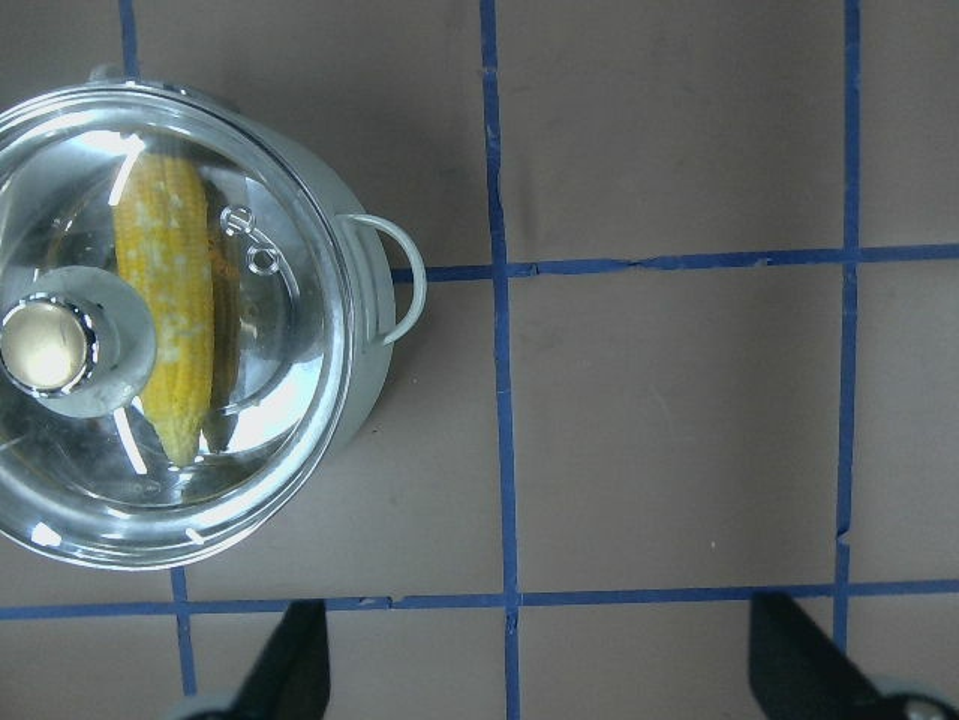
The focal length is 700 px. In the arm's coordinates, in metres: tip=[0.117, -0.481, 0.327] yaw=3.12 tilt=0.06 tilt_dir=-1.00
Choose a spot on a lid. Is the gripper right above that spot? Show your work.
Lid: pixel (268, 413)
Going straight down, the gripper lands at: (517, 413)
Offset right in the image ≈ -0.157 m
Offset up in the image ≈ 0.011 m
Image right, in the arm's axes = (cos(yaw), sin(yaw)) = (cos(3.12), sin(3.12)) = (-1.000, 0.022)
Image up, in the arm's axes = (-sin(yaw), cos(yaw)) = (-0.022, -1.000)
Move = offset right × image right + offset up × image up = -0.157 × (-1.000, 0.022) + 0.011 × (-0.022, -1.000) = (0.157, -0.014) m
Target = tip + move = (0.117, -0.481) + (0.157, -0.014) = (0.274, -0.495) m
Distance to move = √(0.157² + (-0.014)²) = 0.158 m
Lined up (within 0.02 m)? 0.158 ≥ 0.02, so no
